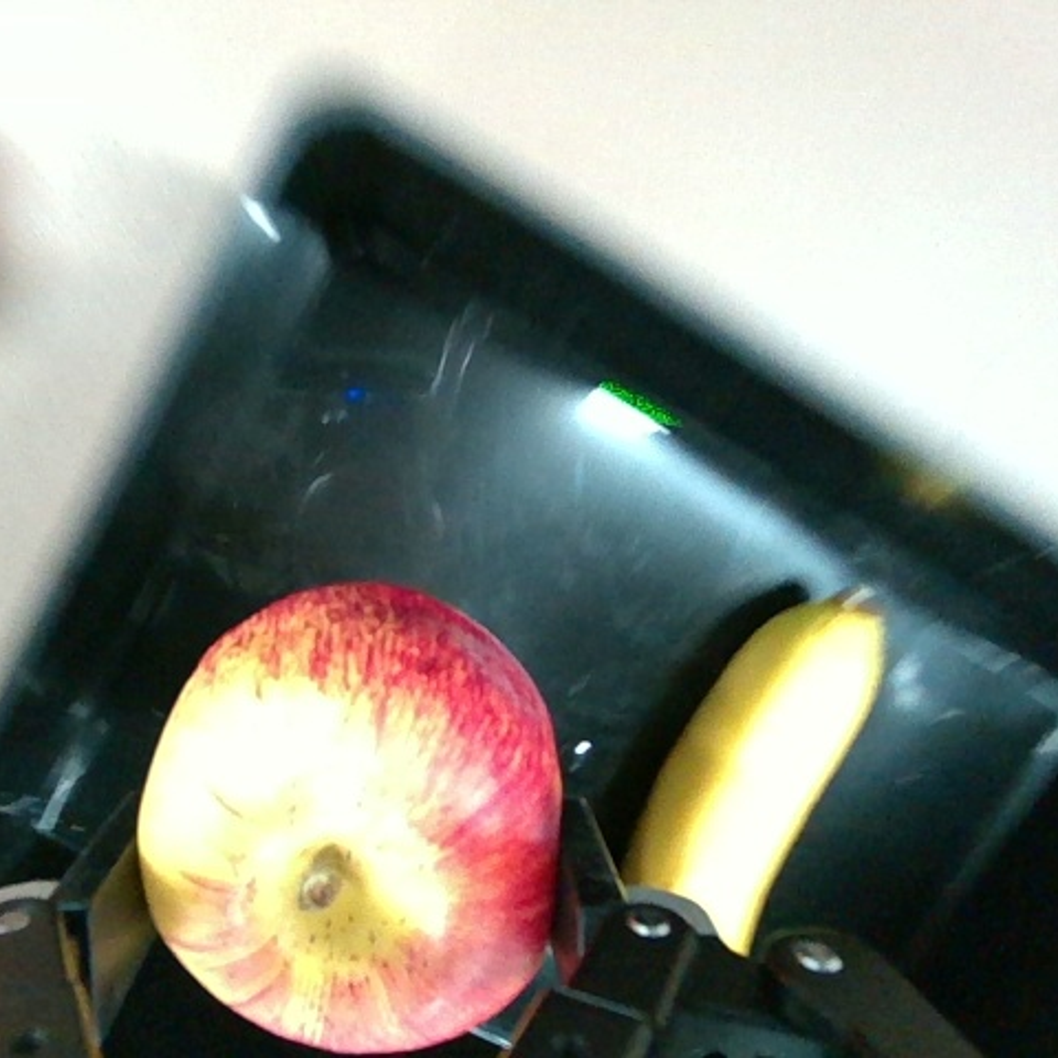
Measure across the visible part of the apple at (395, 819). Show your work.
Actual size ~ 6.4 cm
Endpoints: (142, 802), (556, 831)
Size in the image = sqrt((556 - 142)**2 + (831 - 802)**2) = 415 px
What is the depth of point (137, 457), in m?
0.17
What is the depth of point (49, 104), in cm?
24.0
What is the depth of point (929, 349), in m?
0.27
